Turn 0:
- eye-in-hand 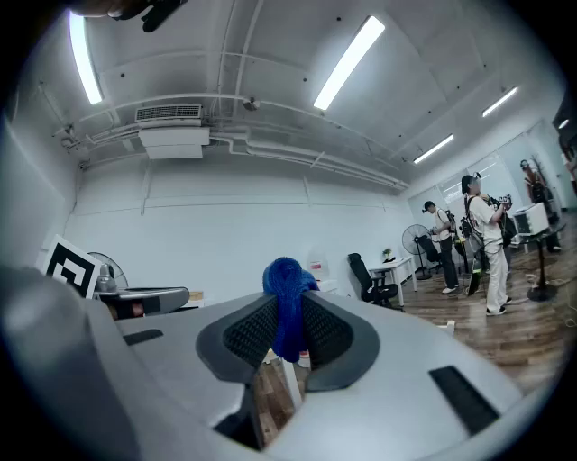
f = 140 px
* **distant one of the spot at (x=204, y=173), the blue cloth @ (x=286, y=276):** The spot at (x=204, y=173)
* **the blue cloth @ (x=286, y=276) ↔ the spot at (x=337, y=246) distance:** 2.44 metres
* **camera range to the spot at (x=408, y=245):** 2.97 metres
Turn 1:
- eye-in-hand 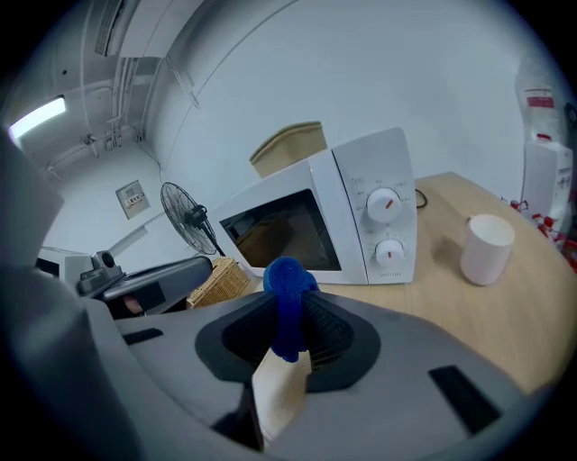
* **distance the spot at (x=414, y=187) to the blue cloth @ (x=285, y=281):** 0.17 metres
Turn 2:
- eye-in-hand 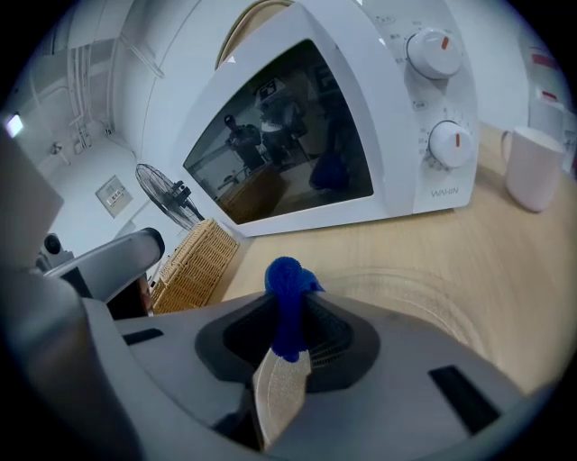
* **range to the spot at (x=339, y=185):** 0.15 metres
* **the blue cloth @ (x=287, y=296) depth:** 0.10 metres
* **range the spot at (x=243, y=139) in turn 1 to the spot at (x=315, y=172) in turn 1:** 1.12 metres
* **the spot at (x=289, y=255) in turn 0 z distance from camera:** 2.01 metres
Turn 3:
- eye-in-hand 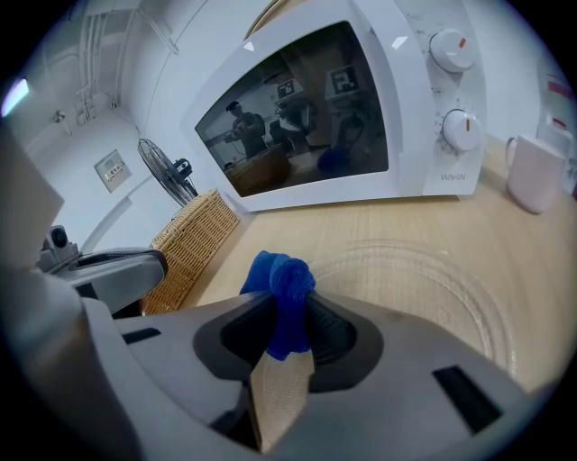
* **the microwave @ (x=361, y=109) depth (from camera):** 0.10 metres
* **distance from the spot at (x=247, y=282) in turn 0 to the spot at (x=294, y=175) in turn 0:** 2.06 metres
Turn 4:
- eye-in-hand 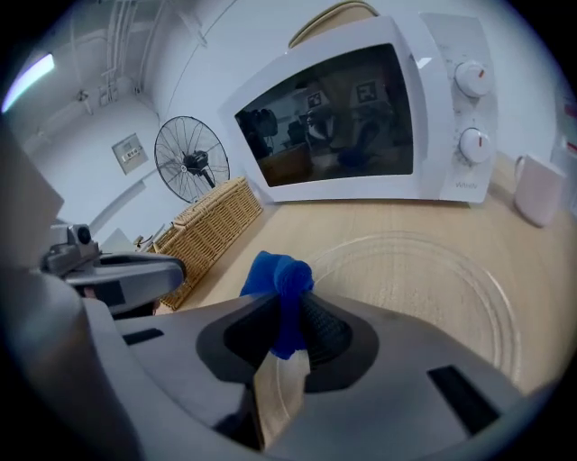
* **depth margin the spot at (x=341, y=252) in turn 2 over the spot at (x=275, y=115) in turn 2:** 0.06 metres
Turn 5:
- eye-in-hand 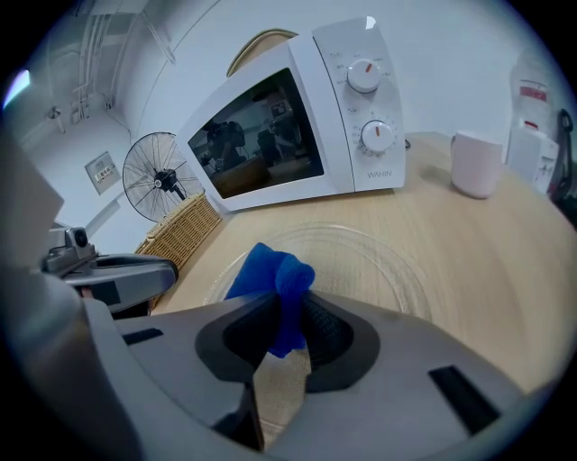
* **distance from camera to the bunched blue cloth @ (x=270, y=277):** 0.11 metres
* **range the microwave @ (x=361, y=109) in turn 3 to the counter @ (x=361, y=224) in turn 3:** 0.13 metres
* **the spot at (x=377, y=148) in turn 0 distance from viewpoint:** 3.10 metres
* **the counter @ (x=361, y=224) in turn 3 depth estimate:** 0.17 metres
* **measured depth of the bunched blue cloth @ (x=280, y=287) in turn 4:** 0.10 metres
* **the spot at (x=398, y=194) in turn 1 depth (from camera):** 0.13 metres
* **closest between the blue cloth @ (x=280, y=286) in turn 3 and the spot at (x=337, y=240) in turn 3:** The blue cloth @ (x=280, y=286) in turn 3
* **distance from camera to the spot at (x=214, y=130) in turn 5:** 0.21 metres
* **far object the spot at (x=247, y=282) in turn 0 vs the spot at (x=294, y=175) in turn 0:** The spot at (x=294, y=175) in turn 0
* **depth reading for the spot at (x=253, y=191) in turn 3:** 0.25 metres
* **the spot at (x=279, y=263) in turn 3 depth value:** 0.11 metres
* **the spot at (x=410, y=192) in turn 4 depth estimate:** 0.16 metres
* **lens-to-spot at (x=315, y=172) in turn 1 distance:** 0.16 metres
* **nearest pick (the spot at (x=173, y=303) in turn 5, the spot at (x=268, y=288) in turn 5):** The spot at (x=268, y=288) in turn 5
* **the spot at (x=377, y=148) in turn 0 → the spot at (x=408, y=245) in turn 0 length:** 2.79 metres
